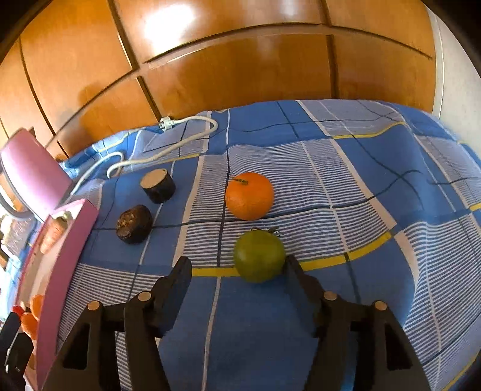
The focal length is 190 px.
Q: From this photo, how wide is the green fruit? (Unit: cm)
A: 3.1
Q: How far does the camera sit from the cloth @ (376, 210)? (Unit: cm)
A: 12.4
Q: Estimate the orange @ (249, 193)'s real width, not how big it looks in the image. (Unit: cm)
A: 3.8
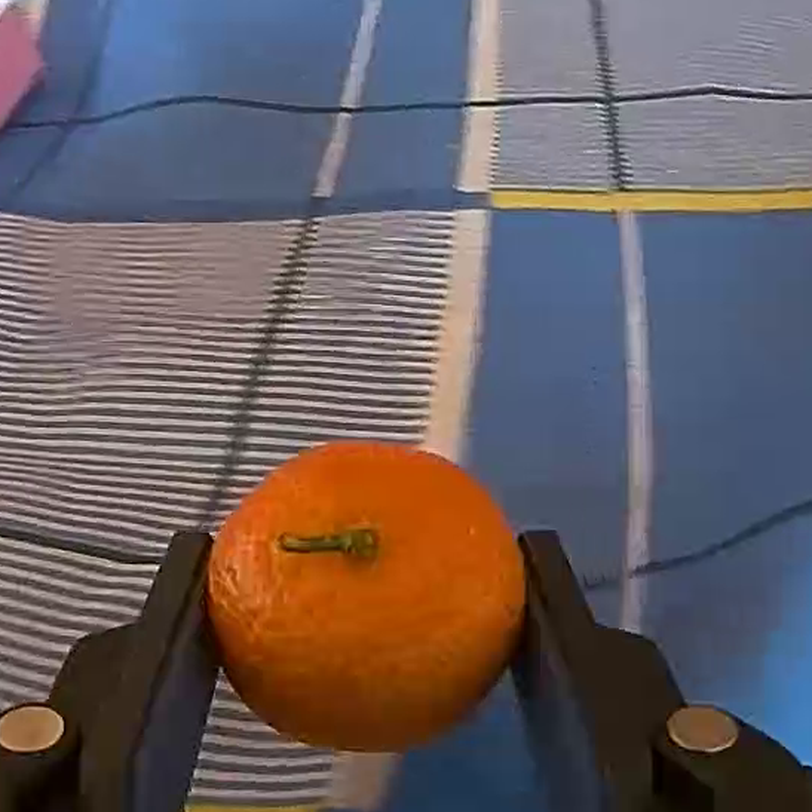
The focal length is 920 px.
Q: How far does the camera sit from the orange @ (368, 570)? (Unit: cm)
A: 9.7
